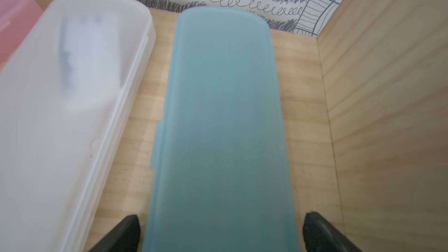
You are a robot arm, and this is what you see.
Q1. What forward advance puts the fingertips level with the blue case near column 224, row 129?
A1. 0.034 m.

